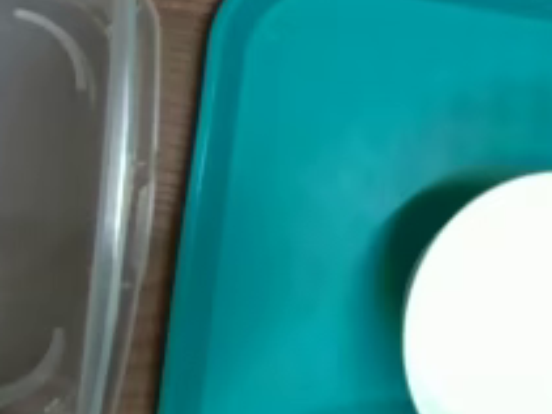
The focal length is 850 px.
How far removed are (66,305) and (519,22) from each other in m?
0.217

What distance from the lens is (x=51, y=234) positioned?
331mm

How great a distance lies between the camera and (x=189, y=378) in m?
0.336

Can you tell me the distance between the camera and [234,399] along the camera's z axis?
343mm

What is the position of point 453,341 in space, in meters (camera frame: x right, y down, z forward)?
(0.071, 0.053, 0.334)

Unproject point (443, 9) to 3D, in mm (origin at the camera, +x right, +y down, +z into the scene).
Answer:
(70, -82, 348)

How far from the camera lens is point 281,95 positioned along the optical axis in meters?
0.341

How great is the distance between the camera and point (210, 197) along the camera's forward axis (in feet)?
1.097

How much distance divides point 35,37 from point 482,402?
22.4cm

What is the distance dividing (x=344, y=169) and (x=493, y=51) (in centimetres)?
8.1

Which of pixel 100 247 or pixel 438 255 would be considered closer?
pixel 100 247

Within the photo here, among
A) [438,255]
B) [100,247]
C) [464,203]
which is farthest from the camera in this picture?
[464,203]

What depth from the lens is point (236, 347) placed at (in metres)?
0.342

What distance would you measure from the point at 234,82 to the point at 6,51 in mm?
86

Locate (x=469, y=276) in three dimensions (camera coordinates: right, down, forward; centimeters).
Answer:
(7.7, 2.7, 33.3)

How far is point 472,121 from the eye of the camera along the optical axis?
35.1 centimetres

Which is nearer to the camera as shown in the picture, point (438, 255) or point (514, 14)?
point (438, 255)

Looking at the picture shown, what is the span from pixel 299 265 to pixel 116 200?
12.3 cm

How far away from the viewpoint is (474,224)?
32.4 cm

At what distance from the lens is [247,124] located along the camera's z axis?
1.116 feet

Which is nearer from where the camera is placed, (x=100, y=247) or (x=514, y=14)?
(x=100, y=247)

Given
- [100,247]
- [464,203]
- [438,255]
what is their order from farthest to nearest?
[464,203]
[438,255]
[100,247]

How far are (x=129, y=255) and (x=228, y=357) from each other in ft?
0.186
